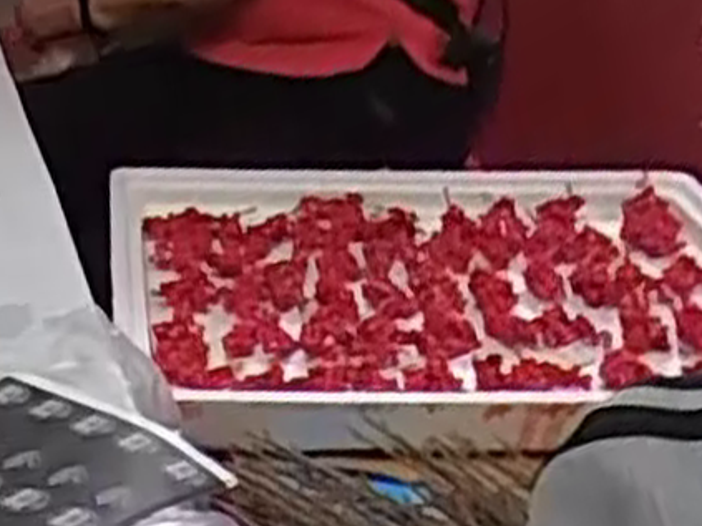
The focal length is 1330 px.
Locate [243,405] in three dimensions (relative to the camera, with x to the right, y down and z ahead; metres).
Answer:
(-0.079, 0.105, 0.984)

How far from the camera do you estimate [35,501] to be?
1.855 feet

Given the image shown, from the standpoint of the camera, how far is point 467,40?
1.578 m

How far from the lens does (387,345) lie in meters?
1.124

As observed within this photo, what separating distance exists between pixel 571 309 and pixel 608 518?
87.3 centimetres

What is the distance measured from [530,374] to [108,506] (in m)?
0.581

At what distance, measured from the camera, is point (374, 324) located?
1150 millimetres

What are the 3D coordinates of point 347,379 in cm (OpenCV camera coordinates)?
(-0.4, 9.2, 106.7)

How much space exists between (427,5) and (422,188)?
0.934 ft

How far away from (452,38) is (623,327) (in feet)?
1.650

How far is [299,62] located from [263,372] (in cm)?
54.5

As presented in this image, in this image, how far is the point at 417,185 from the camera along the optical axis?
1.410 meters

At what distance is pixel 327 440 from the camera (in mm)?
994

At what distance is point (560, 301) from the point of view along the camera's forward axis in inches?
48.39

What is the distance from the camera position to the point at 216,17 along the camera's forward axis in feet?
4.975

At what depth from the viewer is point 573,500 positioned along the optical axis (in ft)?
1.156

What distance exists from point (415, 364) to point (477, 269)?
19.8 cm

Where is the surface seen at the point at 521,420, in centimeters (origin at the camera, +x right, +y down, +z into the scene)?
(12.4, 11.9, 103.3)
